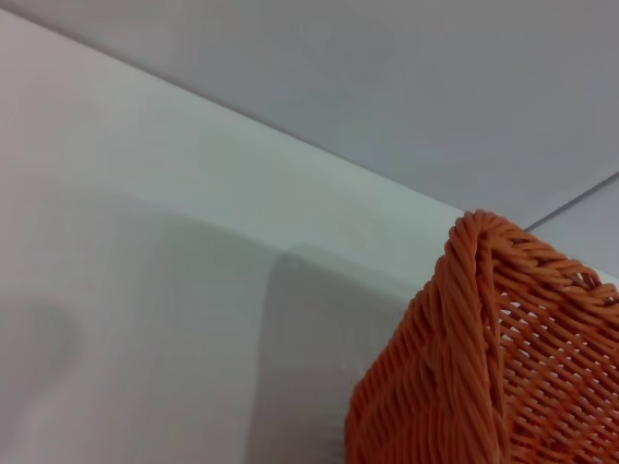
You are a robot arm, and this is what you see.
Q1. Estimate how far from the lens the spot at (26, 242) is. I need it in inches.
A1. 10.3 in or so.

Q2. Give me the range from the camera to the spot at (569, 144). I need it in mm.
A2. I'd say 396 mm.

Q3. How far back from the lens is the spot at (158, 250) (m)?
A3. Looks like 0.294 m.

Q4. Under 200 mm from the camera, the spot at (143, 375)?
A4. no

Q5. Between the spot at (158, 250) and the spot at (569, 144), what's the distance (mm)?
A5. Around 249 mm.

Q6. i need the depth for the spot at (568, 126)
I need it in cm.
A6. The depth is 38.3 cm.

